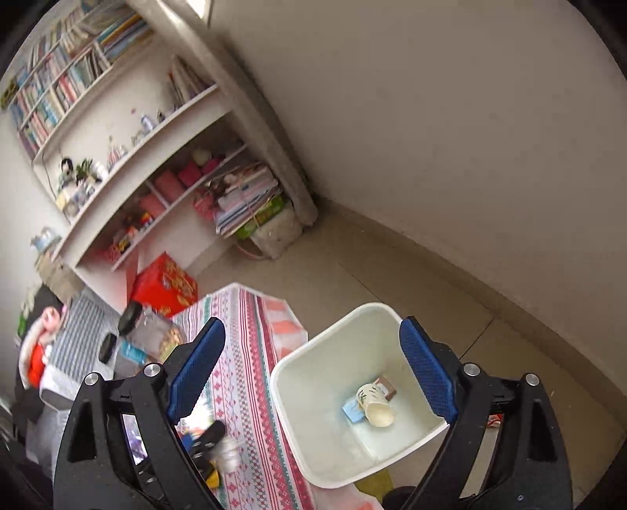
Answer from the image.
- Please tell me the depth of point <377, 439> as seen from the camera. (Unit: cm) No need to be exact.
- 38 centimeters
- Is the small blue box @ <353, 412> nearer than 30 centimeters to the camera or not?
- no
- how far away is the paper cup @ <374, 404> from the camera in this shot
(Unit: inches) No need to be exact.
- 16 inches
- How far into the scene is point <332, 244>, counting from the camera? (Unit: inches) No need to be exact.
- 37 inches
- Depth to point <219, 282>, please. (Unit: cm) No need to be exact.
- 118 centimeters
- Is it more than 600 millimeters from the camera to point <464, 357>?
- no
